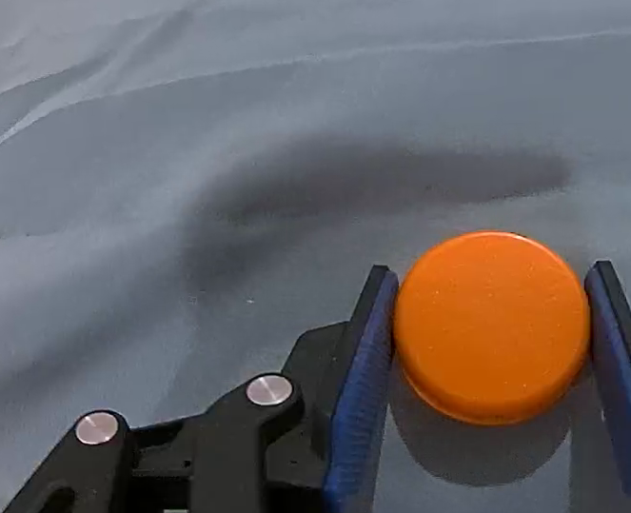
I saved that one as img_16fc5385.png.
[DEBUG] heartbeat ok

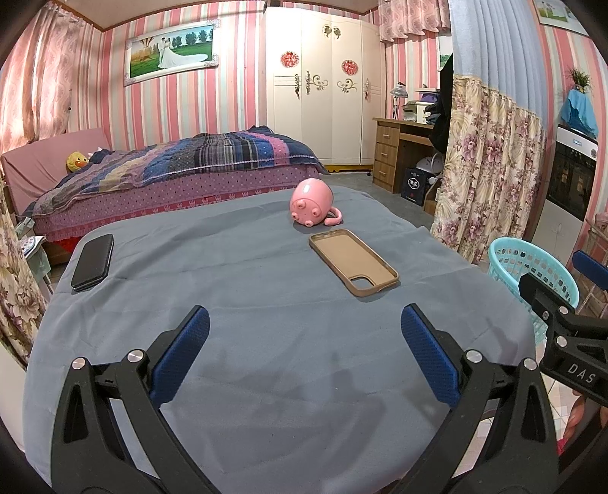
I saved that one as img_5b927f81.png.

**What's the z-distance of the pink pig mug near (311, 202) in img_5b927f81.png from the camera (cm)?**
41.4 cm

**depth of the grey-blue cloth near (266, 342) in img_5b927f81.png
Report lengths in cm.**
22.0 cm

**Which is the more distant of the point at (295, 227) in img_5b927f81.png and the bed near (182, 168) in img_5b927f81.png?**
The bed near (182, 168) in img_5b927f81.png

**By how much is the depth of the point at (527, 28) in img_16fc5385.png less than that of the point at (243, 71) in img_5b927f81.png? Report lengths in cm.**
227.0 cm

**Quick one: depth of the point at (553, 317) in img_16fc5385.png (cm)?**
10.5 cm

